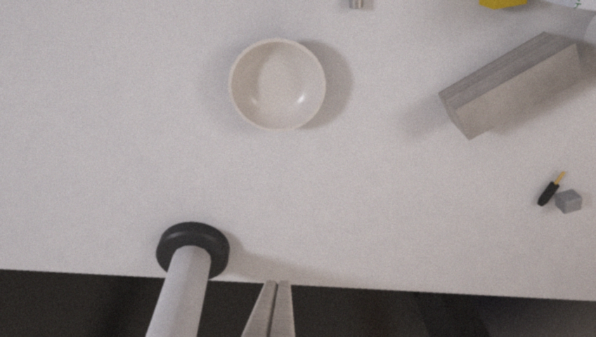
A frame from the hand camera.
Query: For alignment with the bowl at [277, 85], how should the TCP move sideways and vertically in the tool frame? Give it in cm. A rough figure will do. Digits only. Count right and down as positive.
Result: [-2, -8]
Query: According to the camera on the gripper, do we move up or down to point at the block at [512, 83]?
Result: up
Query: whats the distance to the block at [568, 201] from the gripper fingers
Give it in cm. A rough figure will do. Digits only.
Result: 45
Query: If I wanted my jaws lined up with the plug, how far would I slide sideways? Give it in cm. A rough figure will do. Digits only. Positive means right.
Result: 31
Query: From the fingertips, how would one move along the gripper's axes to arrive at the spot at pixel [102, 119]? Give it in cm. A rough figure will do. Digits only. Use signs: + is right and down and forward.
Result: [-19, -5, 24]
